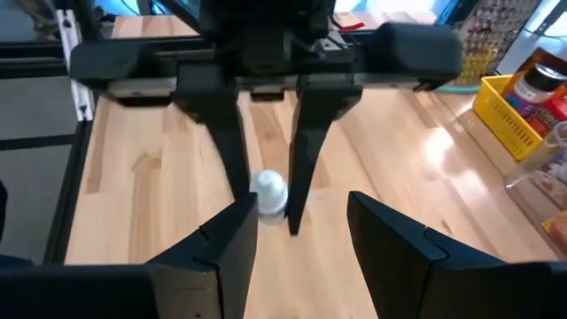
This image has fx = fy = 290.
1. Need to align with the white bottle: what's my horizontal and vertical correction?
0.016 meters to the left / 0.003 meters up.
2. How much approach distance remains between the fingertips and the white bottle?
About 0.013 meters.
